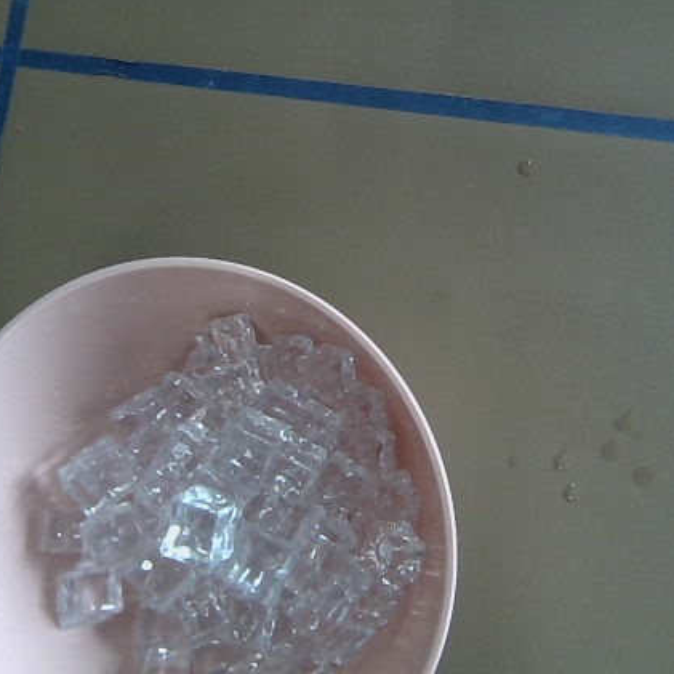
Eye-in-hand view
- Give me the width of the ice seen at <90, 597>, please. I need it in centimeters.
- 2.7 centimeters
